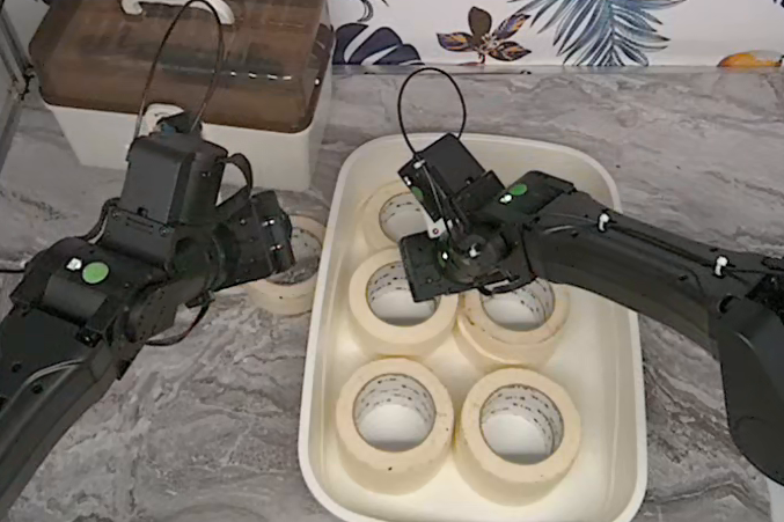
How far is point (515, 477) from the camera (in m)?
0.804
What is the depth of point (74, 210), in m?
1.083
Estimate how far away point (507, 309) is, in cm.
99.2
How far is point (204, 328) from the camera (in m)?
0.982
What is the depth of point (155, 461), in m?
0.887
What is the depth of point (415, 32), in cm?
122.2
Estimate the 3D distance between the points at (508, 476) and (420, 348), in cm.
17.8
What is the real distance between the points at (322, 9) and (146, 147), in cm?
49.3
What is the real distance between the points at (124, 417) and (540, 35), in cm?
73.5
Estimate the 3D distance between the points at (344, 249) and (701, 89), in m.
0.573
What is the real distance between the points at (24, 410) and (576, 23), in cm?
92.8
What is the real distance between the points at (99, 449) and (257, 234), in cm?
36.7
